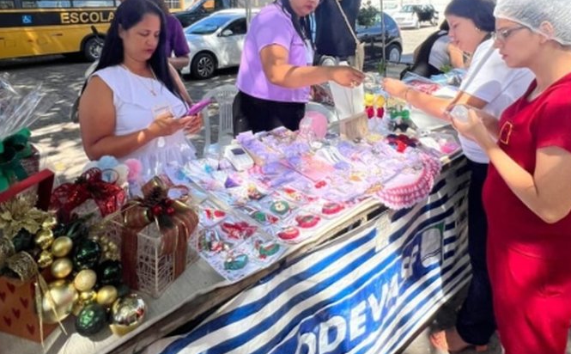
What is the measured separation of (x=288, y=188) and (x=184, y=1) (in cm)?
2123

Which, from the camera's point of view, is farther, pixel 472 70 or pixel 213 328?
pixel 472 70

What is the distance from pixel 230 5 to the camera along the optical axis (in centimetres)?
1431

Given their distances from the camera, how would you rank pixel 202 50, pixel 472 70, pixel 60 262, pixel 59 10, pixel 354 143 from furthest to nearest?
pixel 59 10, pixel 202 50, pixel 354 143, pixel 472 70, pixel 60 262

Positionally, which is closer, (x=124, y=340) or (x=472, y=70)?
(x=124, y=340)

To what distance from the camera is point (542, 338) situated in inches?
59.2

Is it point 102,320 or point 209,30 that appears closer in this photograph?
point 102,320

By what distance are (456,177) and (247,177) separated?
45.2 inches

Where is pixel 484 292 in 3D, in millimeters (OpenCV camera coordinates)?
(887, 514, 2127)

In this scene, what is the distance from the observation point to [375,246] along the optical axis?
1.86 m

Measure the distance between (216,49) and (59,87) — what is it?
314 centimetres

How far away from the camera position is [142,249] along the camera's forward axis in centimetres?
118

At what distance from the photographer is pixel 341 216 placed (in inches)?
66.3

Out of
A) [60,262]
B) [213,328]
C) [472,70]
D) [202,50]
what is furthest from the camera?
[202,50]

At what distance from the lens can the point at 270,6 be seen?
7.53ft

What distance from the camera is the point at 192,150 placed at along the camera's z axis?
86.4 inches

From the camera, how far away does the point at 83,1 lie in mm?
12109

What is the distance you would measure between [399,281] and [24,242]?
4.98ft

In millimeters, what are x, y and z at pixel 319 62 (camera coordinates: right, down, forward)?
(307, -1021, 4274)

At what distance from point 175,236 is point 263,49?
49.6 inches

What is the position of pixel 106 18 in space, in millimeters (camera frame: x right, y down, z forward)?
(-4728, -4176, 12721)

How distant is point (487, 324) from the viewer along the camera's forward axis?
7.36 ft

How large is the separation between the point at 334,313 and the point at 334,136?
3.24 feet
